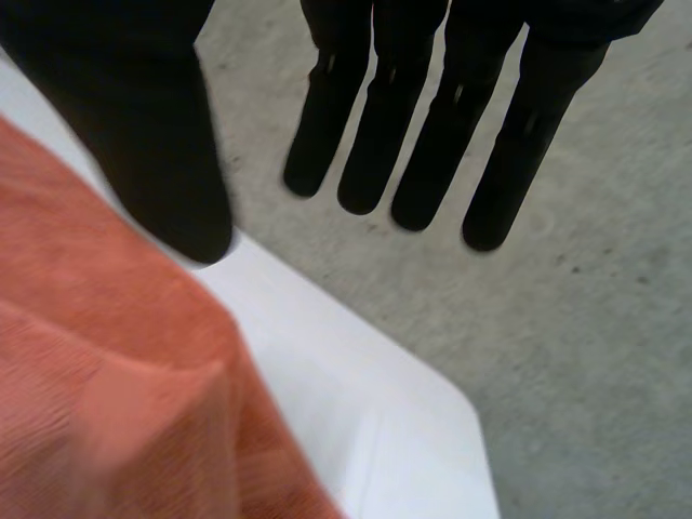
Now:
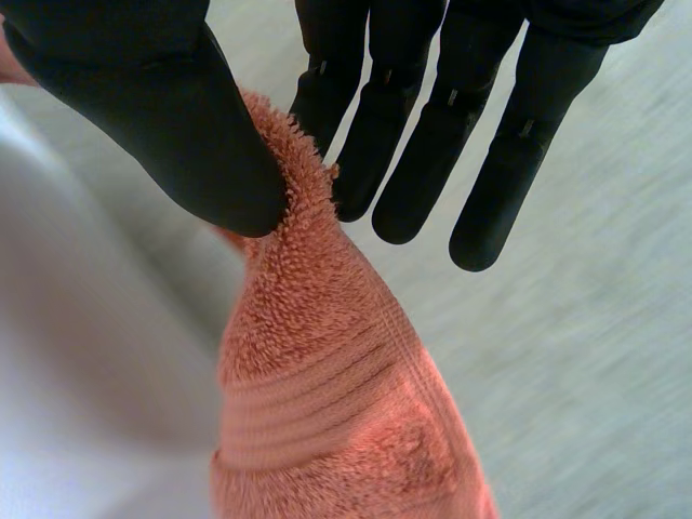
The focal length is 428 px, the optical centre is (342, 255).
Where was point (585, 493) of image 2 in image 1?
[557, 250]
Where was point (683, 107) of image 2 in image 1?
out of view
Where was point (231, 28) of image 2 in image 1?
out of view
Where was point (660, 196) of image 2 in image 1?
out of view
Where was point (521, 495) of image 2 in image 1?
[501, 266]
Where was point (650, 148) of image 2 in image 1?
out of view
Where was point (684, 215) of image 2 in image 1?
out of view
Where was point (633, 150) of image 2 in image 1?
out of view
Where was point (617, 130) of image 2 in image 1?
out of view
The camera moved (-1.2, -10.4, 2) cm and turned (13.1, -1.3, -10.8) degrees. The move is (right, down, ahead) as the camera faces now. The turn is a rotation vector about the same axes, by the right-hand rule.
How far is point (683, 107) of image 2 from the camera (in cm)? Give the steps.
Same point in image 1: out of view, so can't triangulate
Depth ≈ 47.0 cm
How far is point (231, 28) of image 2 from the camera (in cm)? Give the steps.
Same point in image 1: out of view, so can't triangulate
Depth ≈ 60.6 cm
